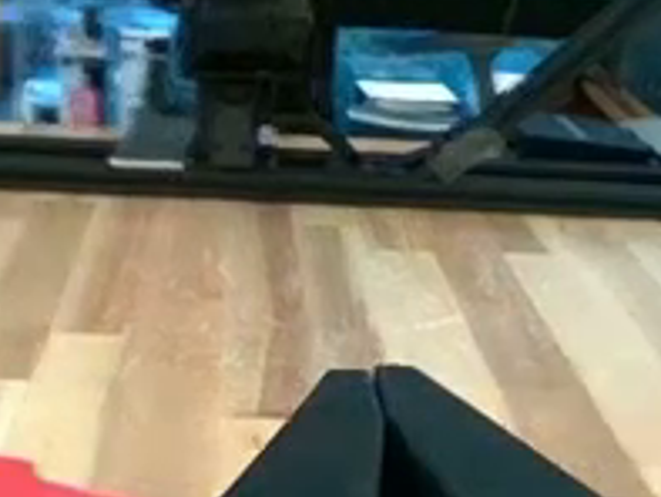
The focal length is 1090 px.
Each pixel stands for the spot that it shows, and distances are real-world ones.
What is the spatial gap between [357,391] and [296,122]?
0.727 m

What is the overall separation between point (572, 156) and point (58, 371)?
48.9 cm

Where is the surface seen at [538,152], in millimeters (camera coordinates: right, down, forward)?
(160, -74, 857)

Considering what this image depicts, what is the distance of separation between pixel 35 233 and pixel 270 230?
0.150 m

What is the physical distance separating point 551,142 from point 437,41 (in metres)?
0.345

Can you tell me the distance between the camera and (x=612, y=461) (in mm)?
472

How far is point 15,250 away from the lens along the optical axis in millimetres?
643

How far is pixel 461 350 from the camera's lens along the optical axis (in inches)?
22.05

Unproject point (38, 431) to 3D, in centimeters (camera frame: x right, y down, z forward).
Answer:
(-12.5, 7.8, 45.5)

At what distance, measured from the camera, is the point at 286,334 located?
56.5 centimetres

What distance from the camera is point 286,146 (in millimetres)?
809

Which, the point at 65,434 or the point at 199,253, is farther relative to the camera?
the point at 199,253

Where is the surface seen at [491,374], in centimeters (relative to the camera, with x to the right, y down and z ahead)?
(7.7, 6.1, 53.8)

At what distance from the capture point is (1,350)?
1.703 ft

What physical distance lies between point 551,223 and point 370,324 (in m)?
0.230

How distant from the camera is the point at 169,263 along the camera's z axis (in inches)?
25.35

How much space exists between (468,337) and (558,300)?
81mm

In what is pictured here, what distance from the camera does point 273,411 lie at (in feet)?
1.600

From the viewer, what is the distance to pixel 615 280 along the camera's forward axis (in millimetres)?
669
